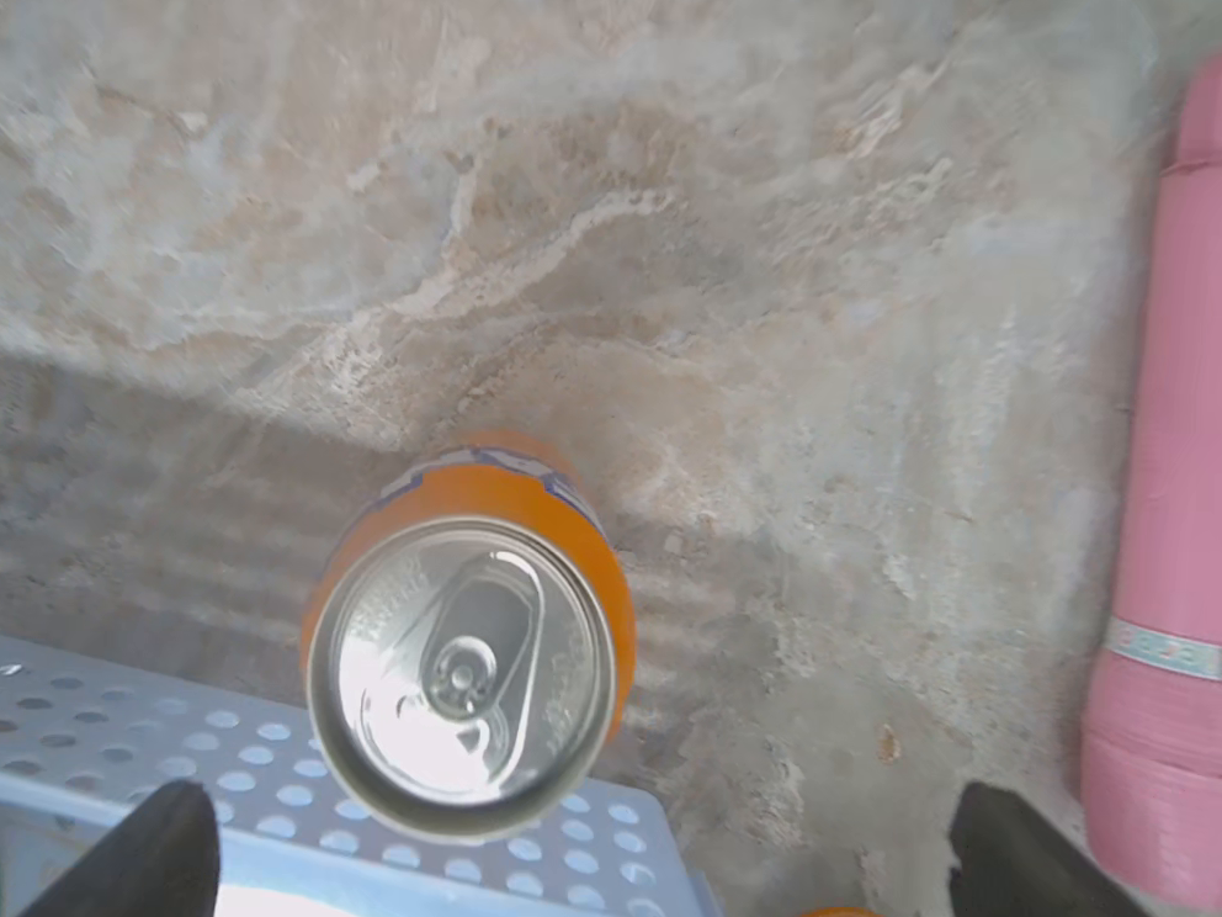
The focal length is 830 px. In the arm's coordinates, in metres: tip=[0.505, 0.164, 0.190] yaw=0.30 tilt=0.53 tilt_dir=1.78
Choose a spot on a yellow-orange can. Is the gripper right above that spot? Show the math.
Yellow-orange can: at (465, 657)
Spot straight below the gripper: (573, 665)
Gap right in the picture ≈ -0.019 m
Gap up in the picture ≈ 0.002 m
Picture right, in the arm's axes = (cos(yaw), sin(yaw)) = (cos(0.30), sin(0.30)) = (0.955, 0.296)
Picture up, in the arm's axes = (-sin(yaw), cos(yaw)) = (-0.296, 0.955)
Move = gap right · picture right + gap up · picture up = -0.019 · (0.955, 0.296) + 0.002 · (-0.296, 0.955) = (-0.019, -0.004) m
New position = tip + move = (0.505, 0.164) + (-0.019, -0.004) = (0.486, 0.160) m
Length of the move = √((-0.019)² + (-0.004)²) = 0.019 m
Lined up (within 0.02 m)? 0.019 < 0.02, so yes
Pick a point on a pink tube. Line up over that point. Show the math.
Pink tube: at (1179, 749)
Spot straight below the gripper: (573, 665)
Gap right in the picture ≈ 0.172 m
Gap up in the picture ≈ -0.046 m
Picture right, in the arm's axes = (cos(yaw), sin(yaw)) = (cos(0.30), sin(0.30)) = (0.955, 0.296)
Picture up, in the arm's axes = (-sin(yaw), cos(yaw)) = (-0.296, 0.955)
Move = gap right · picture right + gap up · picture up = 0.172 · (0.955, 0.296) + (-0.046) · (-0.296, 0.955) = (0.178, 0.007) m
New position = tip + move = (0.505, 0.164) + (0.178, 0.007) = (0.683, 0.171) m
Length of the move = √(0.178² + 0.007²) = 0.178 m
Already lined up (within 0.02 m)? 0.178 ≥ 0.02, so no
